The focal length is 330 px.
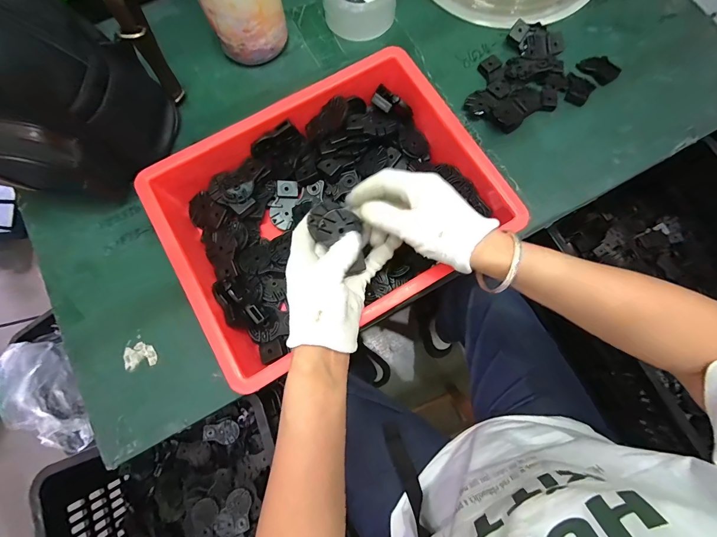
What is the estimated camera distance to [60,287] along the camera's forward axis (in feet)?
1.319

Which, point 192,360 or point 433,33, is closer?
point 192,360

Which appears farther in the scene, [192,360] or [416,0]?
[416,0]

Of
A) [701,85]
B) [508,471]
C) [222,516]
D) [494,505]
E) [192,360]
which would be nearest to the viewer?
[494,505]

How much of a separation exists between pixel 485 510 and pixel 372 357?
2.393 feet

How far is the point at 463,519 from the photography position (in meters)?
0.289

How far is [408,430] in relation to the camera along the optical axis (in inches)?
21.14

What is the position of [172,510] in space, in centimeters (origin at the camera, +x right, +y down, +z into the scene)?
(-32.3, 42.1, 57.8)

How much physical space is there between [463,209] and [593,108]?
1.146 feet

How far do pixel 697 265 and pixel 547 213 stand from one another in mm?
469

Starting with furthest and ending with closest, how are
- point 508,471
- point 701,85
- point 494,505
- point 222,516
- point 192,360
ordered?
point 222,516
point 701,85
point 192,360
point 508,471
point 494,505

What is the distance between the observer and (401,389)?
3.538 feet

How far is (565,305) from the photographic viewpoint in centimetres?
29.4

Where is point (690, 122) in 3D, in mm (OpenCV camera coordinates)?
(450, -198, 451)

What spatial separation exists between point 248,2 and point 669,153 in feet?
1.899

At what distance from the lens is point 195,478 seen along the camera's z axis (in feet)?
1.919

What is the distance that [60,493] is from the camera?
50.9 centimetres

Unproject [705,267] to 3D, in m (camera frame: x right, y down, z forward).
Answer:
(0.674, -0.003, 0.646)

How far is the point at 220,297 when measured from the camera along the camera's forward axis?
352mm

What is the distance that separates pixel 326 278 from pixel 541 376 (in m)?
0.421

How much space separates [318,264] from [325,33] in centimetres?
40.4

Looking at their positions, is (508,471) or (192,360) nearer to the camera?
(508,471)

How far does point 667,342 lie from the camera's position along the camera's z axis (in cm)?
27.7
